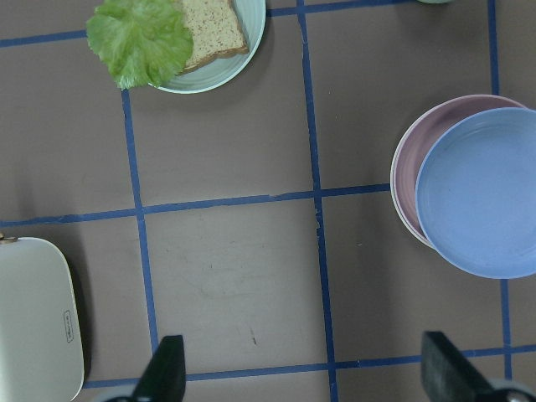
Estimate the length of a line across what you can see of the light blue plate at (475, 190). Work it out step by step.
Actual size ≈ 19.4 cm
Opposite edges: (475, 114), (475, 274)
Apparent size = 274 - 114 = 160 px
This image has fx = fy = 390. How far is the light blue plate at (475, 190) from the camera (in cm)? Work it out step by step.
Depth = focal length · actual size / apparent size = 390 · 19.4 / 160 = 47.3 cm
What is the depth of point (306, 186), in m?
0.522
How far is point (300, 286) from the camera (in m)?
0.532
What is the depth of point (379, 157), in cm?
51.8
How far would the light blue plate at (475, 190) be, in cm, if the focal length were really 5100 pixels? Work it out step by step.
Depth = focal length · actual size / apparent size = 5100 · 19.4 / 160 = 618.4 cm
